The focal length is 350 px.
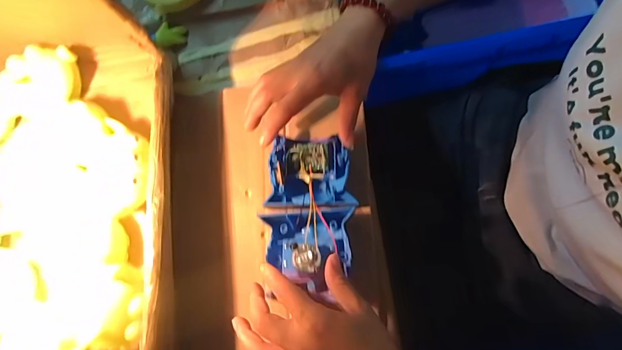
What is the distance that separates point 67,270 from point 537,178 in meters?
0.564

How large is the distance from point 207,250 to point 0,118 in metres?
0.313

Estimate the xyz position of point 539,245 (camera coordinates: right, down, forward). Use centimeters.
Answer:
(25.9, 7.9, 39.7)

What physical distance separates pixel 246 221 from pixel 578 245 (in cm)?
31.5

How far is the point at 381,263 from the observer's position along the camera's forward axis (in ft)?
1.236

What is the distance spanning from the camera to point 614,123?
0.782 feet

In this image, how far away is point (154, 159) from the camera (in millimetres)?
354

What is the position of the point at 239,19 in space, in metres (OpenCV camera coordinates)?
(-0.092, -0.201, 0.454)

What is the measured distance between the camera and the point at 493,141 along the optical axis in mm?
463

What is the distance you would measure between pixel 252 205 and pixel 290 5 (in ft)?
0.850

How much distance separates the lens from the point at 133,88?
449mm

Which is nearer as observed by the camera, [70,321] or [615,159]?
[615,159]

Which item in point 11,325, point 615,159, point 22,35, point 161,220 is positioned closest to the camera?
point 615,159

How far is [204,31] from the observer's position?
1.502ft

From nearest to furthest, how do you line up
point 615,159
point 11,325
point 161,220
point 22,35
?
point 615,159 < point 161,220 < point 11,325 < point 22,35

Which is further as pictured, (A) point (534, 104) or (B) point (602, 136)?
(A) point (534, 104)

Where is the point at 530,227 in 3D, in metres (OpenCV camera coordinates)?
(0.251, 0.060, 0.402)

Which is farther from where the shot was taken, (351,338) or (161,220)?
(161,220)

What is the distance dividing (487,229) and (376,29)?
0.944 feet

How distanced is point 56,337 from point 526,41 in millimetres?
691

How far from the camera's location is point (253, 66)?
43.5 cm

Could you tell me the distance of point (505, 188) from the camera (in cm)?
42.3

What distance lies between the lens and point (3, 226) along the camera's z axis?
0.416 metres
